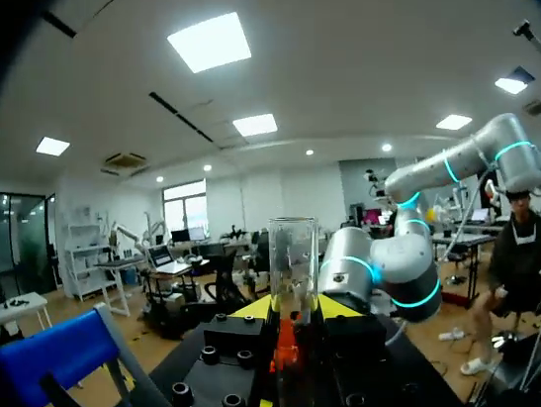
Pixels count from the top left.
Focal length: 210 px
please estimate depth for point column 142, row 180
4.76 m
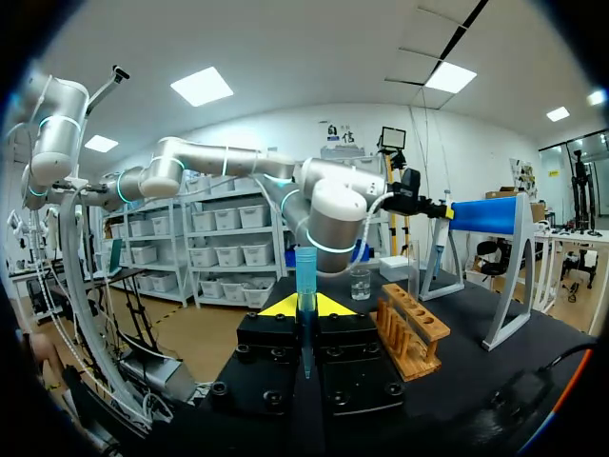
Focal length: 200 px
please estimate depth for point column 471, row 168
2.42 m
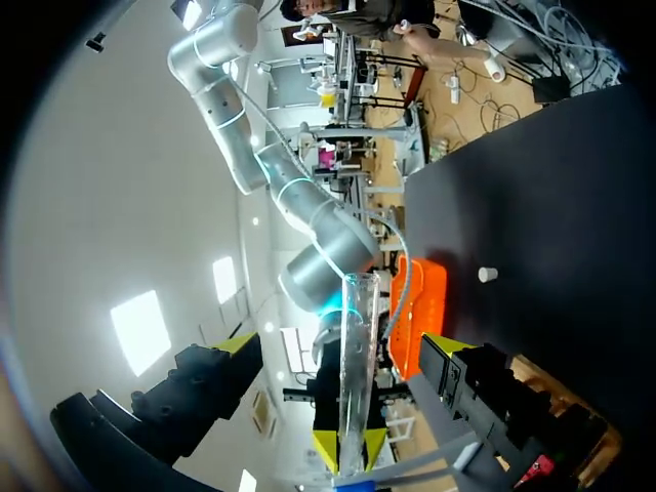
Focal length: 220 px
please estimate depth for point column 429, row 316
0.43 m
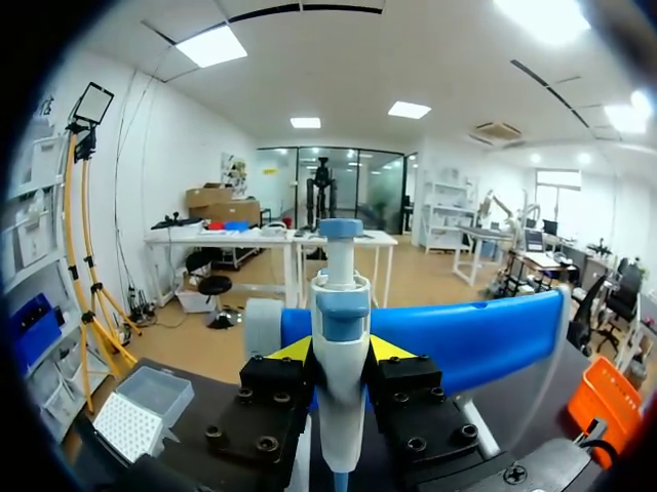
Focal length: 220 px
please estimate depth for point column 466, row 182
4.05 m
